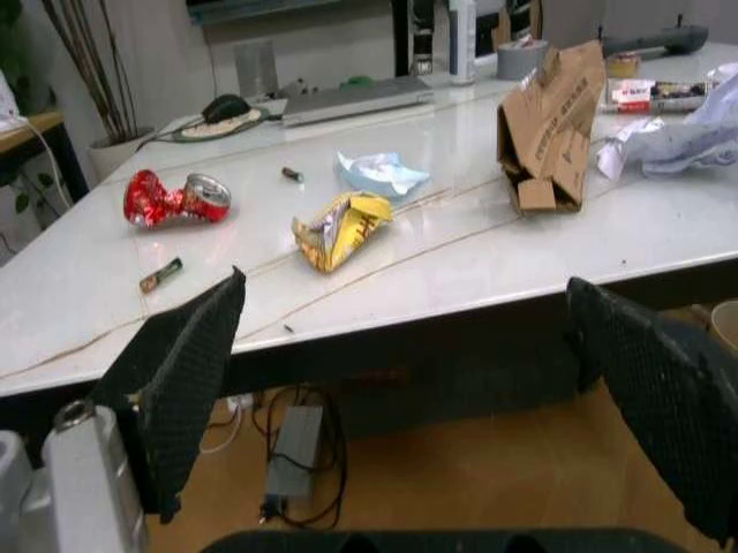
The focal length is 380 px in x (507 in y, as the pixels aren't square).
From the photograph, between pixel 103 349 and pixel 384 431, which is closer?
pixel 103 349

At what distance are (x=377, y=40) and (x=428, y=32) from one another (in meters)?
1.522

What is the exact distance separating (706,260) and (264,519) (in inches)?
41.68

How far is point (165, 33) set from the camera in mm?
2313

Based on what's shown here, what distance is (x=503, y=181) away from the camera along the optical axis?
0.447m

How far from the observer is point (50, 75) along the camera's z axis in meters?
2.346

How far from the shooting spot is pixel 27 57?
7.516 ft

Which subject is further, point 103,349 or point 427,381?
point 427,381

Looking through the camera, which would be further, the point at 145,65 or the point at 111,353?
the point at 145,65

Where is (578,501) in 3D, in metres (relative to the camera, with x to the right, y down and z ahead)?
(0.570, 0.459, 0.987)

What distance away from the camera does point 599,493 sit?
994 mm

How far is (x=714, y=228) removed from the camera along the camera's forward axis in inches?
12.86

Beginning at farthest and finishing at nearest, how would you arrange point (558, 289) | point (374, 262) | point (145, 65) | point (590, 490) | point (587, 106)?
point (145, 65)
point (590, 490)
point (587, 106)
point (374, 262)
point (558, 289)

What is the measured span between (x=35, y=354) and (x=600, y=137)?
0.670 meters

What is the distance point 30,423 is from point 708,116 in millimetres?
674

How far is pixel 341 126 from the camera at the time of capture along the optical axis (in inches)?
27.65

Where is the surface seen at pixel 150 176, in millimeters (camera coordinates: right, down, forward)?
(-269, -91, 461)

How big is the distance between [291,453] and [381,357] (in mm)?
928

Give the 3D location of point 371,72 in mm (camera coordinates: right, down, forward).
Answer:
(40, -1028, 2519)

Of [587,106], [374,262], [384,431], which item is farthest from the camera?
[384,431]

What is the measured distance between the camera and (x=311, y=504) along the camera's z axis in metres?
1.057

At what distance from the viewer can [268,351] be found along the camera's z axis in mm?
291

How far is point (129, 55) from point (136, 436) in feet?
9.474
